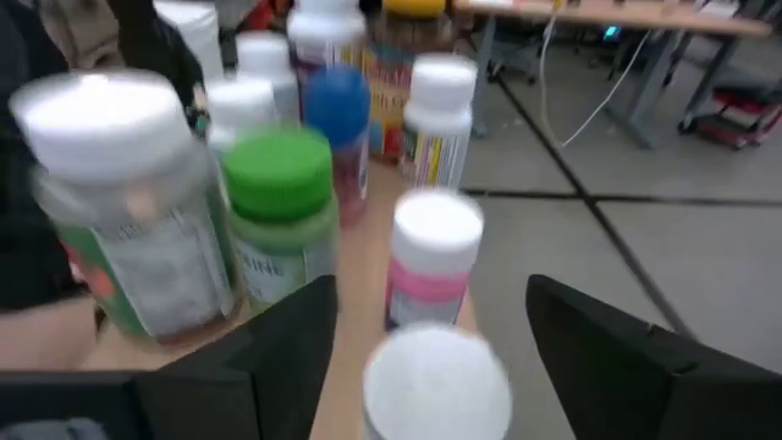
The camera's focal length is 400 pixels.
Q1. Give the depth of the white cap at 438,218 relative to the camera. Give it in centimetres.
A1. 16 centimetres

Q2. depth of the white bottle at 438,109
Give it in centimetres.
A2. 25 centimetres

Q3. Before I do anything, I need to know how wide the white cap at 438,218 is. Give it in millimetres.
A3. 34 millimetres

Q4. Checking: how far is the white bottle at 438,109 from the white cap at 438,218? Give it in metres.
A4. 0.12 metres

